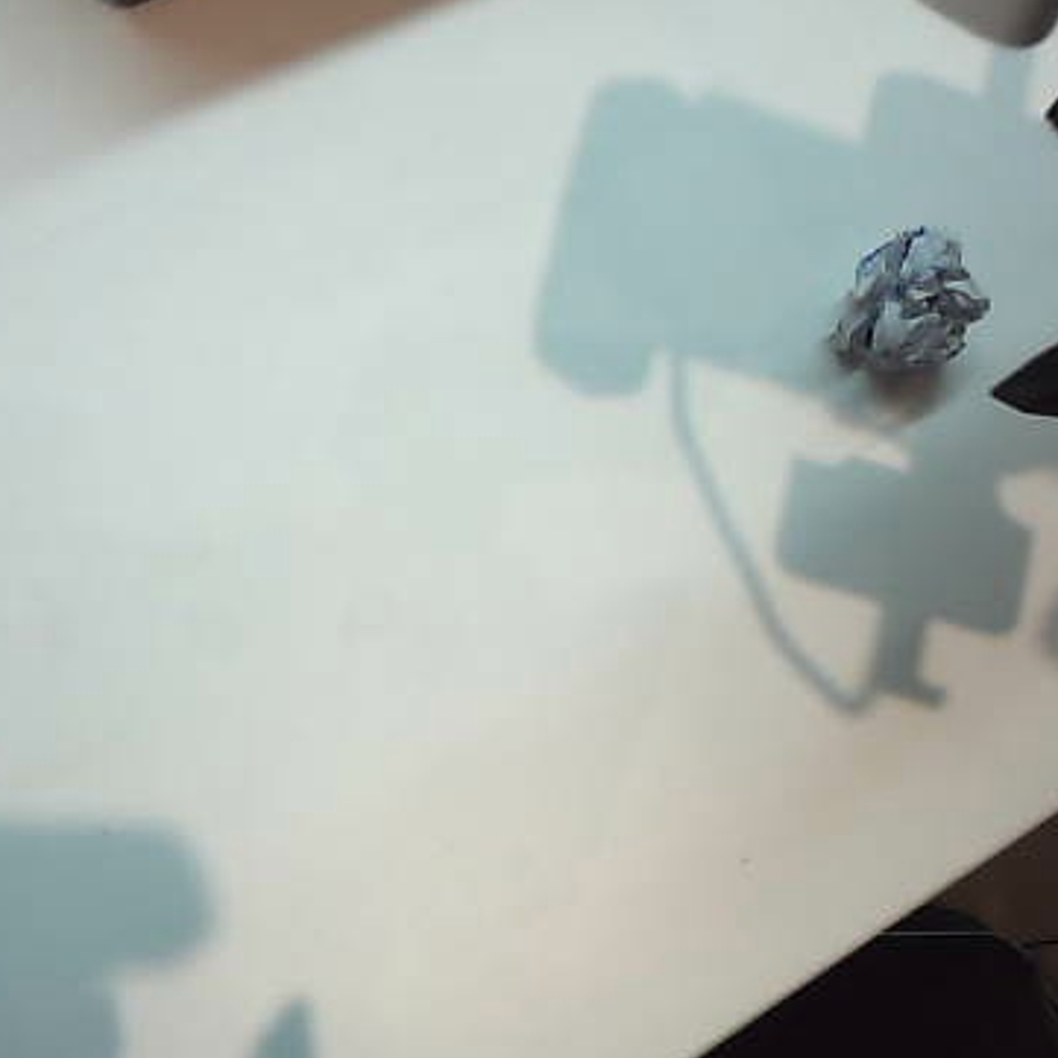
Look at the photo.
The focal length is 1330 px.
Query: What gripper opening do I need for the ball?
A: 3.0 centimetres
B: 6.6 centimetres
Result: A
Query: Could you estimate how far the ball is from the camera?
A: 32.8 centimetres
B: 60.9 centimetres
Result: A
